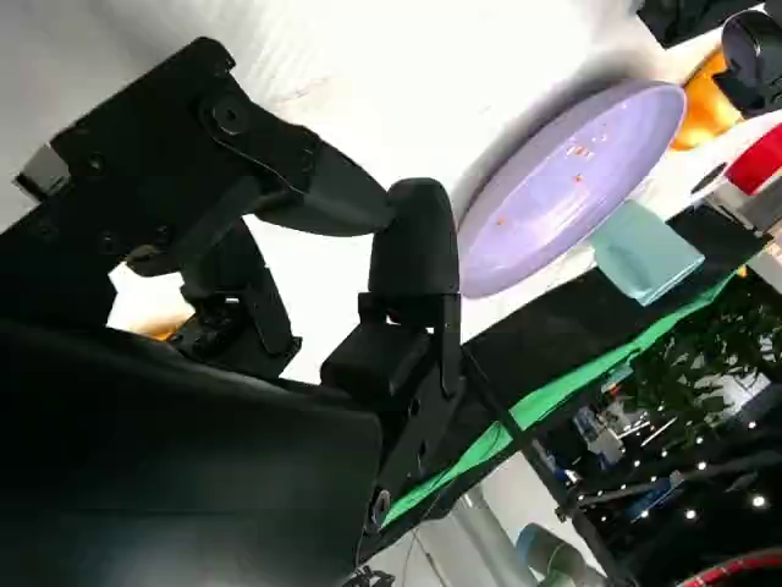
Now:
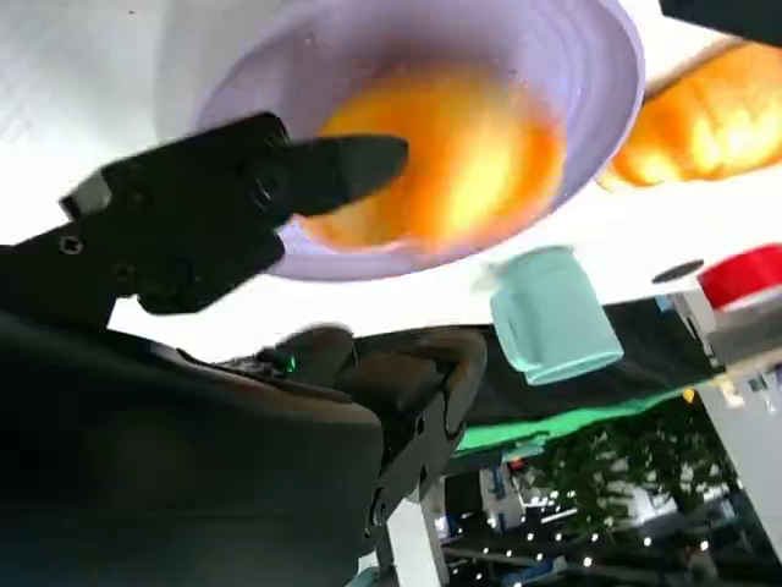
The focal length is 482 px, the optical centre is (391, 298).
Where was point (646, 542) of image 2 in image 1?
[751, 424]
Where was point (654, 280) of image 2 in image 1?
[693, 191]
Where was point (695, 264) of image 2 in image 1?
[721, 167]
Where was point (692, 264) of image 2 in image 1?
[718, 168]
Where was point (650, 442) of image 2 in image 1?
[719, 329]
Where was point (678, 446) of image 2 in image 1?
[747, 323]
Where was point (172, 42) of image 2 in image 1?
[449, 190]
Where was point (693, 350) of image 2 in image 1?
[739, 231]
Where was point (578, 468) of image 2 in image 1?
[660, 380]
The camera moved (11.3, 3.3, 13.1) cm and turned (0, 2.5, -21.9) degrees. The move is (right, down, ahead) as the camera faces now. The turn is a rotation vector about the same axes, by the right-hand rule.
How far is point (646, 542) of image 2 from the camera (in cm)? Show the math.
In image 1: (751, 424)
Lens distortion: small
Without the rotation = (751, 424) rotated by (0, -2.5, 21.9) degrees = (650, 538)
Parallax in x = 650 − 646 = 4 px, too small to triangulate
Depth ≈ 444.3 cm
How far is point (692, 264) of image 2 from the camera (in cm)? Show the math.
In image 1: (718, 168)
Lens distortion: small
Without the rotation = (718, 168) rotated by (0, -2.5, 21.9) degrees = (712, 295)
Parallax in y = 295 − 264 = 31 px
Pixels from centre = 295 − 298 = -3 px
Depth = (focal length × move down − pixels from centre × move ahead) / parallax = (482 × 3.3 − (-3) × 13.1) / 31 = (1590.6 − (-39.3)) / 31 = 1629.9 / 31 = 52.6 cm
